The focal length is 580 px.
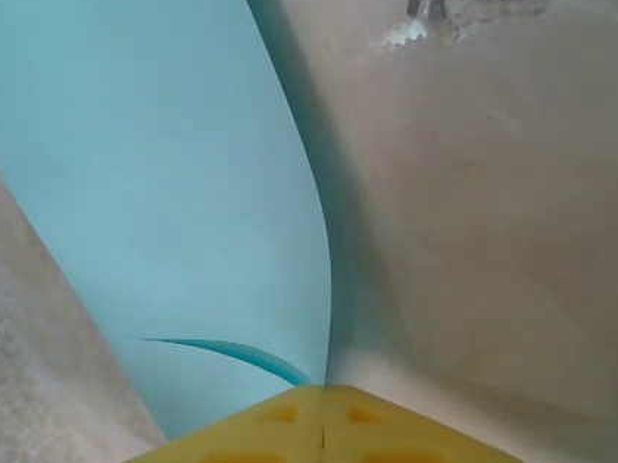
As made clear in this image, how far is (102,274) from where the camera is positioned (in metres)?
0.16

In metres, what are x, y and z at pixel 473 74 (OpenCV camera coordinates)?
(0.019, -0.019, 0.067)

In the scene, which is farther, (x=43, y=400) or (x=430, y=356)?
(x=43, y=400)

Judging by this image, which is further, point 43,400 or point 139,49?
point 43,400

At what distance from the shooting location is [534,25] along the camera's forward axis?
60mm

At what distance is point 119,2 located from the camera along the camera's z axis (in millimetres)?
102

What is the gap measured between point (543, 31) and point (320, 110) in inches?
1.36

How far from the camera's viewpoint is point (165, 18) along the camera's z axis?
96mm

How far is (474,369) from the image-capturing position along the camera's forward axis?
8.9 centimetres

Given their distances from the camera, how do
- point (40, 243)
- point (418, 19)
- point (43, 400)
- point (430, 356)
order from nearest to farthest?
point (418, 19) < point (430, 356) < point (40, 243) < point (43, 400)

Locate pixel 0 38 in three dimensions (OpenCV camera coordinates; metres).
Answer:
(-0.074, -0.046, 0.137)

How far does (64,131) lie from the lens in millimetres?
137

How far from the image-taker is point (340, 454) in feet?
0.23

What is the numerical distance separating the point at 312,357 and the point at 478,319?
41 millimetres

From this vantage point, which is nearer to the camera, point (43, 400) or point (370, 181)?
point (370, 181)

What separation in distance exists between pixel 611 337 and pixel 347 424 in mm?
35

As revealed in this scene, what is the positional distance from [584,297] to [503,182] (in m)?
0.02

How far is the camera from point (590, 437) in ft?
0.26

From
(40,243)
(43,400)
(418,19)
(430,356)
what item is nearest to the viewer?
(418,19)

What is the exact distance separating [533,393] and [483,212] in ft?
0.09

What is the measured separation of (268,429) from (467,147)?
0.145 ft

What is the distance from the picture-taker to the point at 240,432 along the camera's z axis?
7.6cm

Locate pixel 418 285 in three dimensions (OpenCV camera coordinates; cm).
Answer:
(1.7, 0.8, 8.8)
